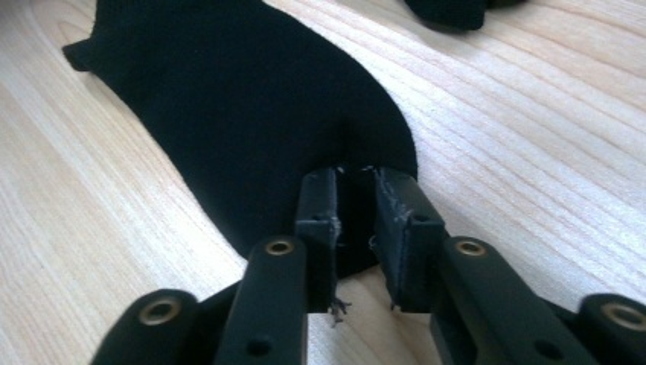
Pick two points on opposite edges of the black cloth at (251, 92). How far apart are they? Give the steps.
Actual size ~ 7.8 cm
Edge pixels: (173, 162), (317, 35)
Apparent size = sqrt((317 - 173)**2 + (162 - 35)**2) = 192 px
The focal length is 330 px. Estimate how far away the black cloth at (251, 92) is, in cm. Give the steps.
Distance from the camera = focal length * actual size / apparent size = 330 * 7.8 / 192 = 13.4 cm
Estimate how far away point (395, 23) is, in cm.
13.8
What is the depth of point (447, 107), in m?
0.120
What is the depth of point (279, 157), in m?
0.107
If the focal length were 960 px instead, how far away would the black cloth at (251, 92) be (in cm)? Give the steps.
Distance from the camera = focal length * actual size / apparent size = 960 * 7.8 / 192 = 39.0 cm
